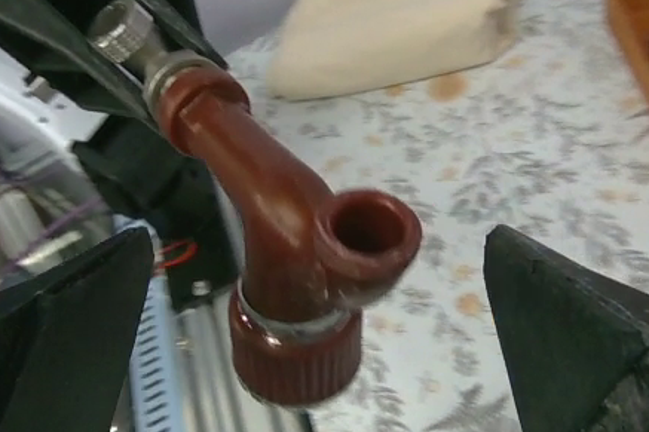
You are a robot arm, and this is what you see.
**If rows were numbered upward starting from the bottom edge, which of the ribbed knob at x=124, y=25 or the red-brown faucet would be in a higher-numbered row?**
the ribbed knob

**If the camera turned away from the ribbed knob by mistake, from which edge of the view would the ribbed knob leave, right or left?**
left

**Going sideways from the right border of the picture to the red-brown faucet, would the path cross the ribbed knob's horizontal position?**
no

